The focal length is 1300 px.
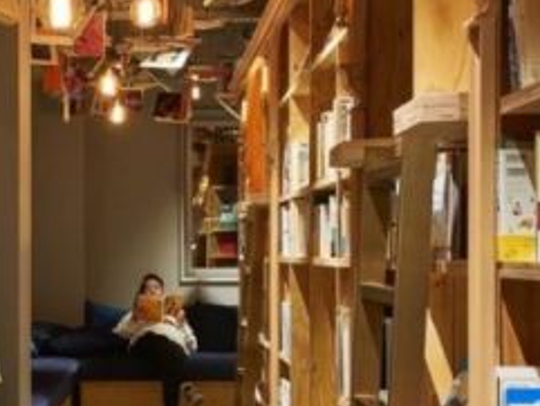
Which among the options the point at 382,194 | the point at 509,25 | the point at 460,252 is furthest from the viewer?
the point at 382,194

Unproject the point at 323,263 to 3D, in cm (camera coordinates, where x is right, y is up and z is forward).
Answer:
(18, -21, 455)

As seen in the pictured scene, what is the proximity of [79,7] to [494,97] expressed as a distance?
2977 mm

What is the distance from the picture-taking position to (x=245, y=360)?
21.5 feet

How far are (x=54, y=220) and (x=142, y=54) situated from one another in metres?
4.01

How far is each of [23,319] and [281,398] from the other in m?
1.26

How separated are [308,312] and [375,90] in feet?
4.84

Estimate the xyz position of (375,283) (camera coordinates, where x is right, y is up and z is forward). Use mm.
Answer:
(261, -203, 3293)

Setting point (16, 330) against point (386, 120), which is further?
point (16, 330)

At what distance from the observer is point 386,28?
4.16m

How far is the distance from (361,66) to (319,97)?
1.03 m

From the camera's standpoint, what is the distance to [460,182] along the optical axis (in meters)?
2.87

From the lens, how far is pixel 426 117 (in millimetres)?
2647

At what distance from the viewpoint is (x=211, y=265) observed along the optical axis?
37.1 ft

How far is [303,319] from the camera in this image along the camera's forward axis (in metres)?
5.38

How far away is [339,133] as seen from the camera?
4.22 m

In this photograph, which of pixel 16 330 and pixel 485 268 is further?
pixel 16 330

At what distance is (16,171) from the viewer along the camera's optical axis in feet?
19.4

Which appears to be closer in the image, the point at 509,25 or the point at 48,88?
the point at 509,25

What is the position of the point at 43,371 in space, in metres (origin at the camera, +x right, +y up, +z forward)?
(-1.57, -1.17, 8.89)

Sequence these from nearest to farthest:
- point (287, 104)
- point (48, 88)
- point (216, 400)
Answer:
point (287, 104) < point (48, 88) < point (216, 400)

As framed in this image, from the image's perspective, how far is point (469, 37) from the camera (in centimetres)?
251

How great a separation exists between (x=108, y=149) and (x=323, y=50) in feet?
22.0
